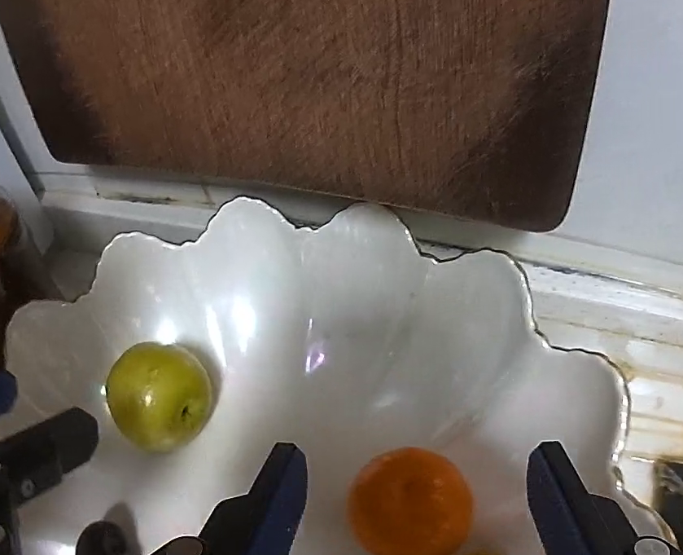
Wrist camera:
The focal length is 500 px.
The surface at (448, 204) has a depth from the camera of 16.7 centimetres.
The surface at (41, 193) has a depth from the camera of 33.7 centimetres.
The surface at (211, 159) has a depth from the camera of 20.0 centimetres.
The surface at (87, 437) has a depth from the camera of 14.1 centimetres.
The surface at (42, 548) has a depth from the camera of 17.6 centimetres.
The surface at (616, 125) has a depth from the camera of 15.4 centimetres.
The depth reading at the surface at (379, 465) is 17.0 centimetres.
